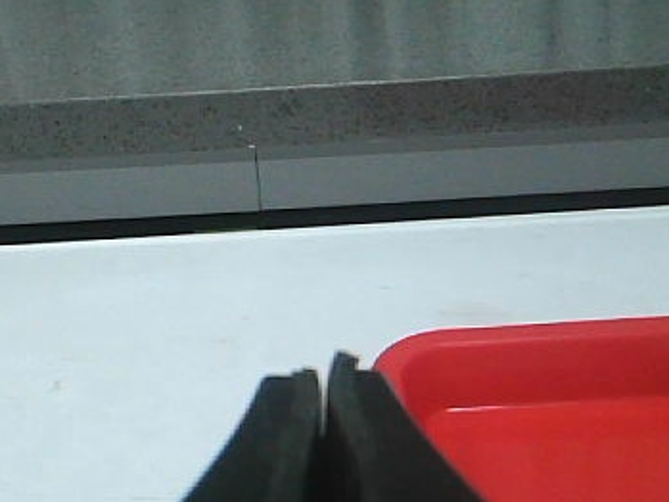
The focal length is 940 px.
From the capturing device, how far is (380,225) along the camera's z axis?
0.62 meters

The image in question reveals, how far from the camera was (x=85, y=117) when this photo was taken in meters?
0.58

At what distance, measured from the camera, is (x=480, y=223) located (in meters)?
0.61

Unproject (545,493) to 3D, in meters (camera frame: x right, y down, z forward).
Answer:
(0.084, 0.096, 0.382)

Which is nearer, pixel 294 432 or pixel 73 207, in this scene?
pixel 294 432

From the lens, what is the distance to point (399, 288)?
543 mm

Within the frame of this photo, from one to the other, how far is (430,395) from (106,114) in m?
0.28

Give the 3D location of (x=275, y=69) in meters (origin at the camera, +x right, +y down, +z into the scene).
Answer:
(-0.039, -0.119, 0.614)

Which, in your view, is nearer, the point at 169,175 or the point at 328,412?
the point at 328,412

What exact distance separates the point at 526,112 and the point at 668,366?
0.21 metres

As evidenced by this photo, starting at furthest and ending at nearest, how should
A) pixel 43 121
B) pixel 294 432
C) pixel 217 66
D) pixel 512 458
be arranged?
pixel 217 66, pixel 43 121, pixel 512 458, pixel 294 432

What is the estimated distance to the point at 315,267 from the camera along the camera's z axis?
0.57 meters

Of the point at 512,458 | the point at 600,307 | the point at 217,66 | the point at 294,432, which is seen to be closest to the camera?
the point at 294,432

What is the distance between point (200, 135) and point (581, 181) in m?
0.25

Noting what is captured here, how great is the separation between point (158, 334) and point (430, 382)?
0.16 meters

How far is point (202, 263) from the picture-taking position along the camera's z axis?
0.58 meters

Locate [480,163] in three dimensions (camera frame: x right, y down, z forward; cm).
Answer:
(9.4, -5.6, 60.7)

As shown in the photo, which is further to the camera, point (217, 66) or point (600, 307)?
point (217, 66)

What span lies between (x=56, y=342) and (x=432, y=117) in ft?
0.86

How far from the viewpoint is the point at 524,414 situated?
42.8 cm

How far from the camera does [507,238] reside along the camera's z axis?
1.941ft

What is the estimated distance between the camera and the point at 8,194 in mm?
607

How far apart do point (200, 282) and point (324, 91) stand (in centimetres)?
14.0
